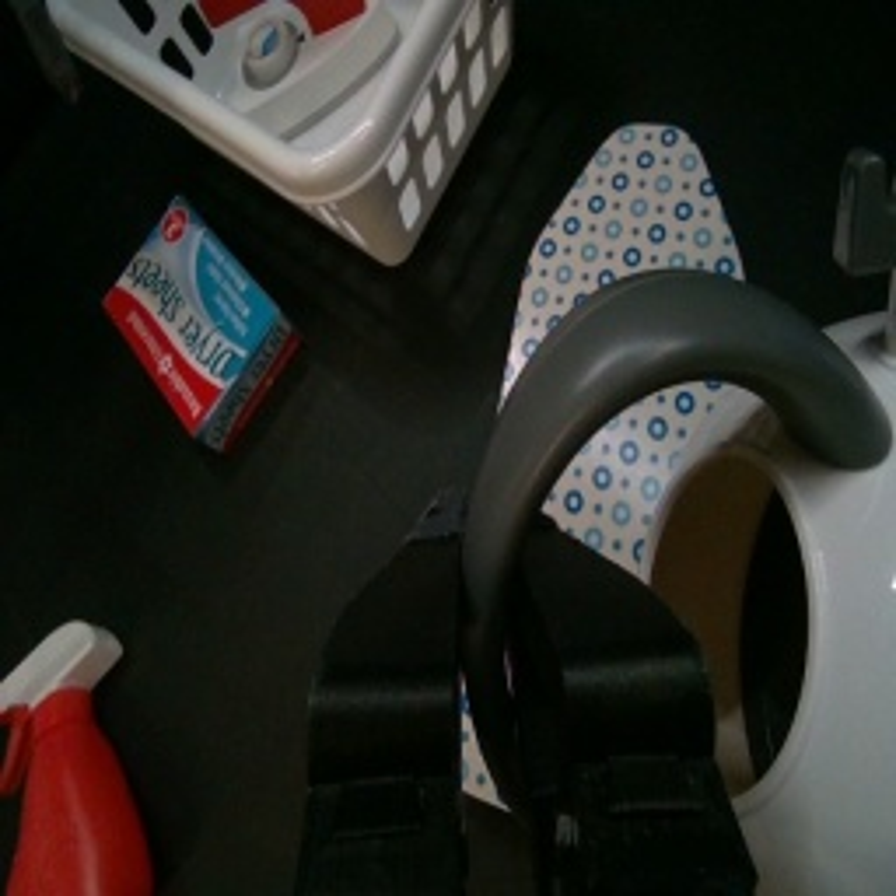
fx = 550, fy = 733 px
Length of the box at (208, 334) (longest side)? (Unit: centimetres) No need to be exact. 12 centimetres
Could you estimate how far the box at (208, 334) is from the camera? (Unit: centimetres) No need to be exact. 35 centimetres
